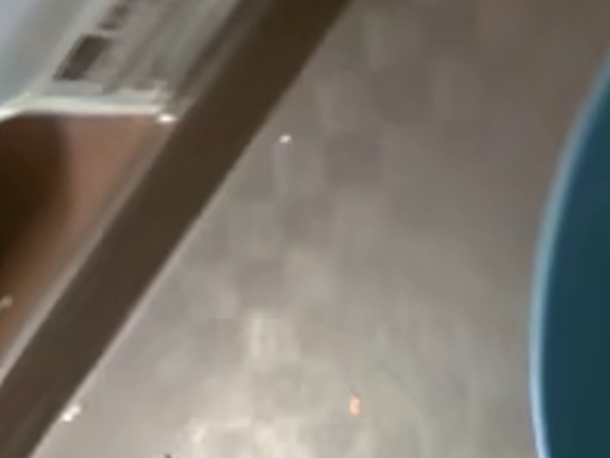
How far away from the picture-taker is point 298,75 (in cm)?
22.6

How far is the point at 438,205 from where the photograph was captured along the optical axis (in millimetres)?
218

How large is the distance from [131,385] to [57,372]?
0.018 m

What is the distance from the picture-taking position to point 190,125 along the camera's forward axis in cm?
22.5

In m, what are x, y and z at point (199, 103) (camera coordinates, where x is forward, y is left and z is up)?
(0.224, 0.022, 0.027)

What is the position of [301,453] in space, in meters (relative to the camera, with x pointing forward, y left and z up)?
(0.231, 0.000, -0.050)

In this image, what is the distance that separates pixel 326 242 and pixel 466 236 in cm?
3.1

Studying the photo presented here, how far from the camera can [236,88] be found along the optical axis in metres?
0.224

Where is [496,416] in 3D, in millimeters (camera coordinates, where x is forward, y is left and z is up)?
(216, -42, -40)

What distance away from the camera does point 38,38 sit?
0.156m

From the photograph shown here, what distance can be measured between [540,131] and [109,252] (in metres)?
0.101

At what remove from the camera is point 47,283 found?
25.0cm

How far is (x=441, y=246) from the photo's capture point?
218mm

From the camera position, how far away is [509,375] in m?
0.214

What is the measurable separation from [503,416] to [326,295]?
47mm

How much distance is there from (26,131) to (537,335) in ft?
0.467

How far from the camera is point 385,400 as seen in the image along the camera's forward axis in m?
0.224
